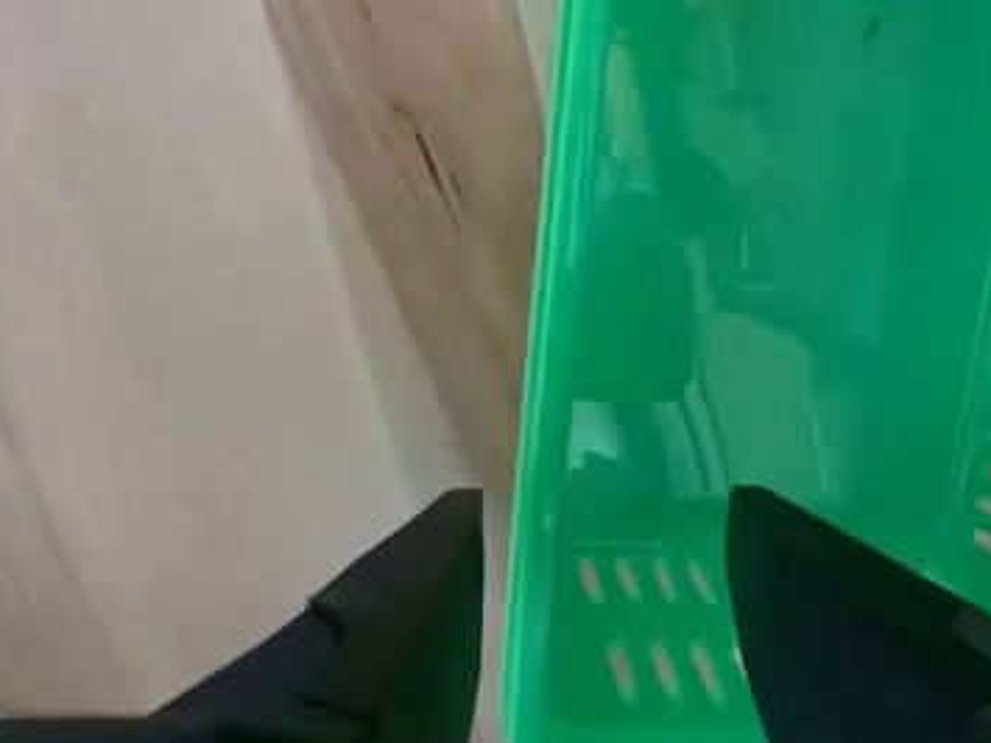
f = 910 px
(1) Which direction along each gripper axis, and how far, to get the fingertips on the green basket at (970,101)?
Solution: 74 millimeters right / 46 millimeters up / 85 millimeters forward
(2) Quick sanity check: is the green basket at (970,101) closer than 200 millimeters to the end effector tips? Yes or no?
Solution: yes
